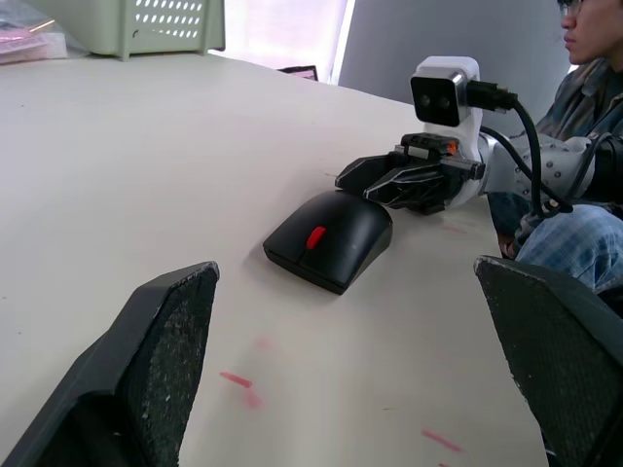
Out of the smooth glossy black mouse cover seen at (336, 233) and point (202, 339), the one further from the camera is the smooth glossy black mouse cover seen at (336, 233).
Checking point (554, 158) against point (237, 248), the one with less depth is point (237, 248).
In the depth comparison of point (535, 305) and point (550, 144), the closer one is point (535, 305).
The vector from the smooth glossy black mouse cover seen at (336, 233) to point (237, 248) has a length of 0.06 m.
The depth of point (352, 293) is 0.22 m.
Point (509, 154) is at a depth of 0.33 m.
